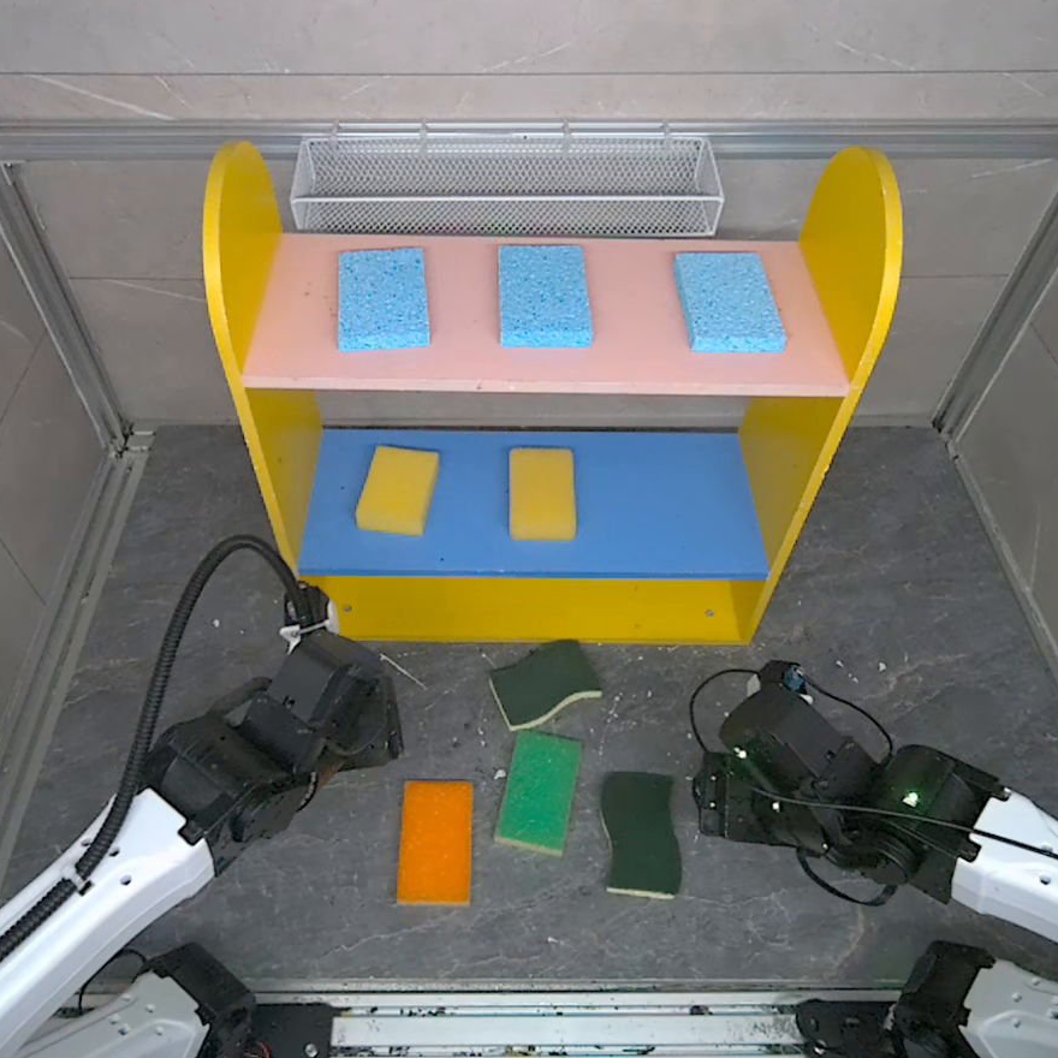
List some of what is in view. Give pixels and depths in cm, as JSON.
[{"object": "yellow rectangular sponge", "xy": [542, 487], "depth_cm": 94.9}, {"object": "bright green sponge", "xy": [535, 807], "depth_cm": 87.1}, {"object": "orange sponge", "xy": [435, 824], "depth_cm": 86.2}]
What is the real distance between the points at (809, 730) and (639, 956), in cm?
33.8
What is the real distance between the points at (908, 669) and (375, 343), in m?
0.706
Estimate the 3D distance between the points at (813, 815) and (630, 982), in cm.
31.8
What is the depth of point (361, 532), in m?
0.932
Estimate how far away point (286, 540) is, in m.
0.862
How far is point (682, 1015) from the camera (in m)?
0.782
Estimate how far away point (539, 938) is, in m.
0.812
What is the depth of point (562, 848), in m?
0.859
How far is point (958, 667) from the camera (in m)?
0.994
